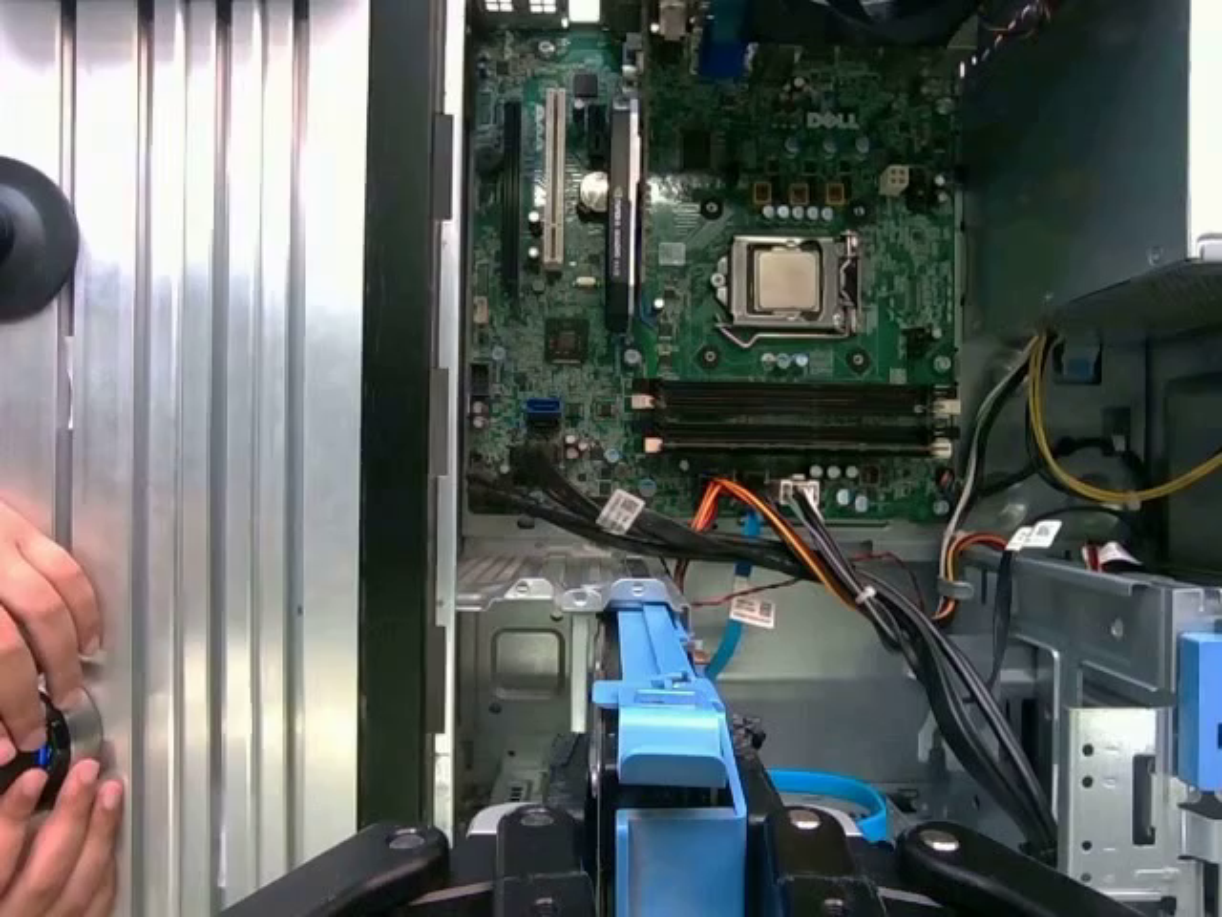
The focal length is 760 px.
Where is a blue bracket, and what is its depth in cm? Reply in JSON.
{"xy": [680, 858], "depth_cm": 11.6}
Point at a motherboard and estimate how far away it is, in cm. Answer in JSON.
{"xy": [715, 287], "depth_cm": 37.7}
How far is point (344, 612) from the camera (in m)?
0.390
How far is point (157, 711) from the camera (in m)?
0.389
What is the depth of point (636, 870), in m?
0.116
